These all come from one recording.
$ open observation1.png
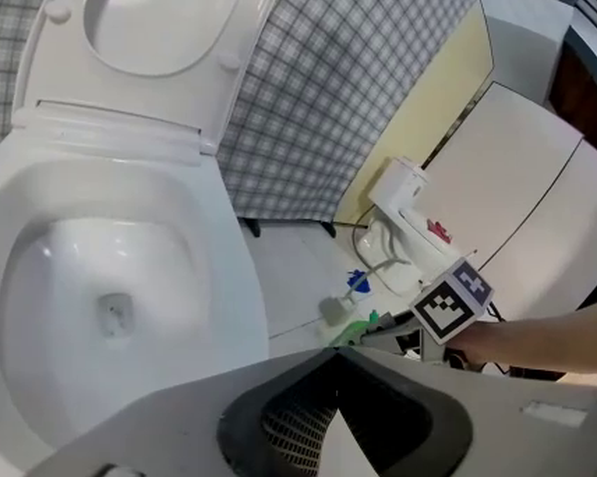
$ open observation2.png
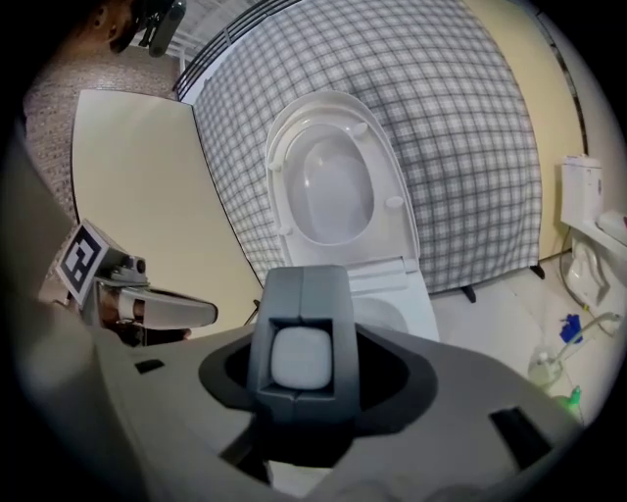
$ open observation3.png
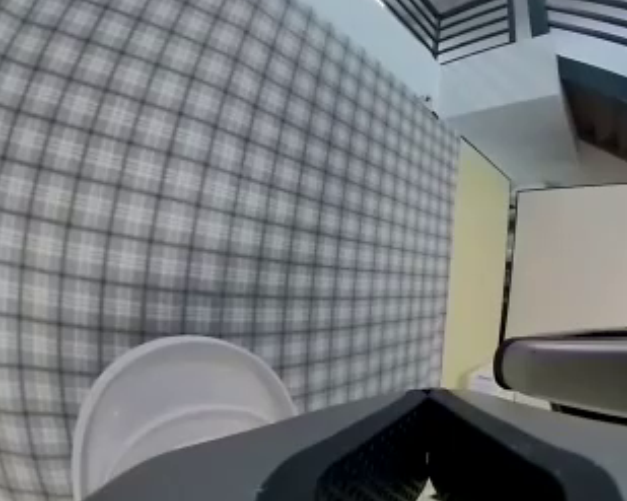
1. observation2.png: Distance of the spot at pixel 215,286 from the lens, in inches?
I'd say 34.4 inches.
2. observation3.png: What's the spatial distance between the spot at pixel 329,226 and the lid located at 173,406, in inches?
Straight line: 22.0 inches.
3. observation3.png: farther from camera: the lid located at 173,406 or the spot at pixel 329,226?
The spot at pixel 329,226, by depth.
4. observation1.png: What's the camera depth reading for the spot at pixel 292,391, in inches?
About 2.7 inches from the camera.
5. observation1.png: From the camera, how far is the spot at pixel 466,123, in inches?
Looks like 49.1 inches.
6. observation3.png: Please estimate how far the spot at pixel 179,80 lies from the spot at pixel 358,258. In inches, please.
They're about 24.8 inches apart.
